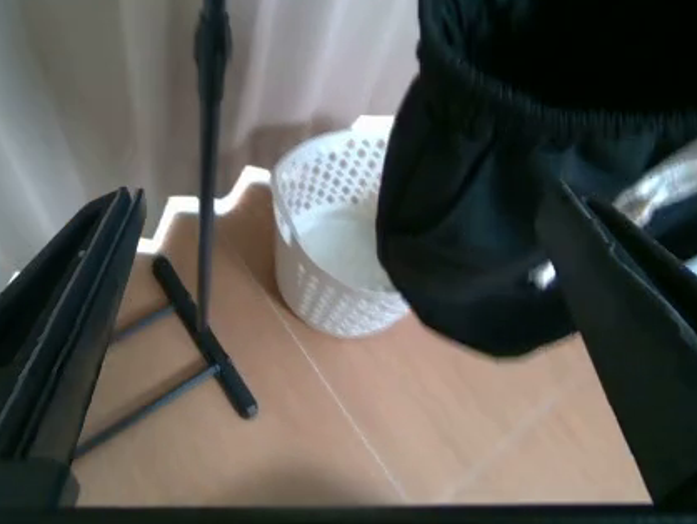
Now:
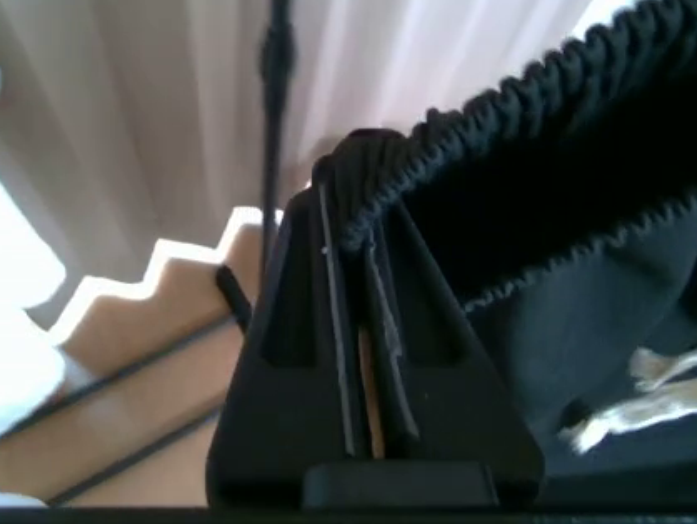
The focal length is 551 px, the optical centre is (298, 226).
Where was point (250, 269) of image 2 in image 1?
[188, 259]
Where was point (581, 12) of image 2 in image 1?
hidden
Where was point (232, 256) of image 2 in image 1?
[169, 245]
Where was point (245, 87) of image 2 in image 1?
[178, 75]
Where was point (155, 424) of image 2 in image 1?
[94, 418]
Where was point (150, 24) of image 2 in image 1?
[79, 9]
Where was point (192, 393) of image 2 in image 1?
[132, 384]
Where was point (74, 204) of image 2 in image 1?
[1, 196]
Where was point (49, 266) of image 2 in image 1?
out of view
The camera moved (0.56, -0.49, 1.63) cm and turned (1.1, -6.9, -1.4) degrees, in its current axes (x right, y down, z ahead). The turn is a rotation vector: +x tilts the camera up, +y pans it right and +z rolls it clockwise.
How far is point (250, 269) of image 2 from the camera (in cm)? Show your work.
Match in image 1: (188, 259)
Lens distortion: small
Without the rotation = (188, 259) rotated by (-1.1, 6.9, 1.4) degrees = (255, 267)
Disparity in x = 255 − 250 = 5 px, too small to triangulate
Depth ≈ 128.8 cm
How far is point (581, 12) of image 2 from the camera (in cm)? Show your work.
Match in image 1: hidden, so can't triangulate
Depth ≈ 124.9 cm
